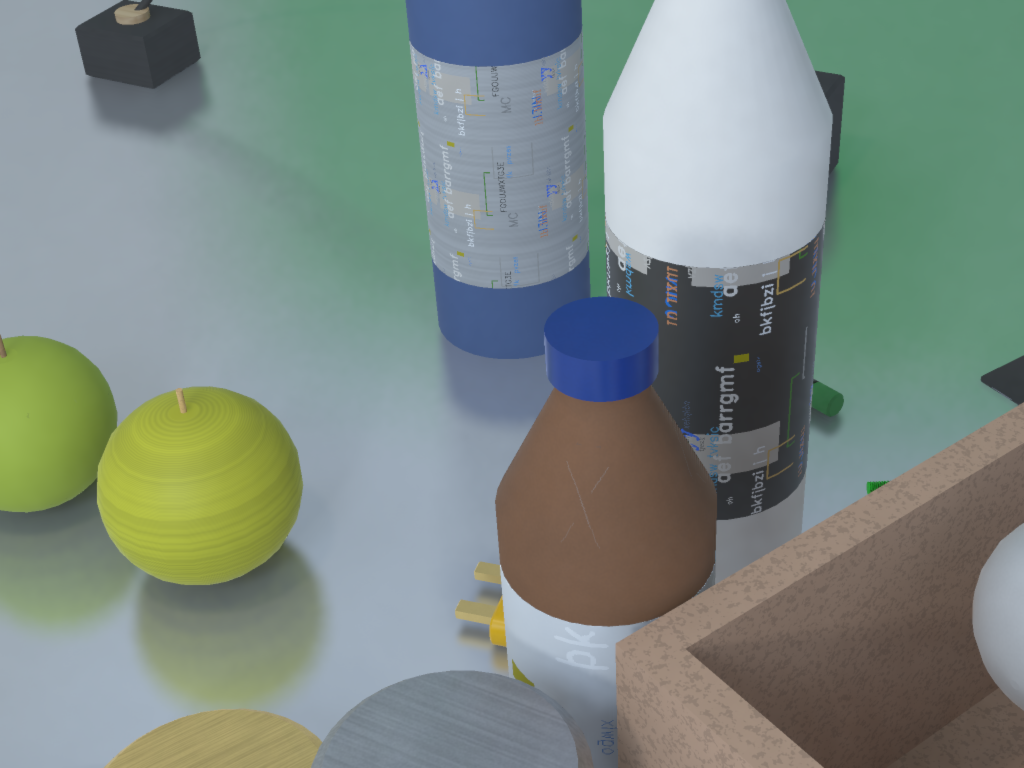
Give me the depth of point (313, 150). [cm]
Roughly 91.0 centimeters from the viewpoint.
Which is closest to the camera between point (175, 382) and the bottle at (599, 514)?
Should be the bottle at (599, 514).
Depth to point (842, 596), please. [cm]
44.1 centimeters from the camera.
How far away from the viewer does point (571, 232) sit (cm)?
About 69.9 centimeters.
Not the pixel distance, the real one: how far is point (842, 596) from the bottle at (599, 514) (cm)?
Best guess: 8.6 centimeters.
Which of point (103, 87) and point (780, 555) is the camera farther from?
Point (103, 87) is deeper.
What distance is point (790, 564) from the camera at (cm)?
42.7 centimeters, roughly.
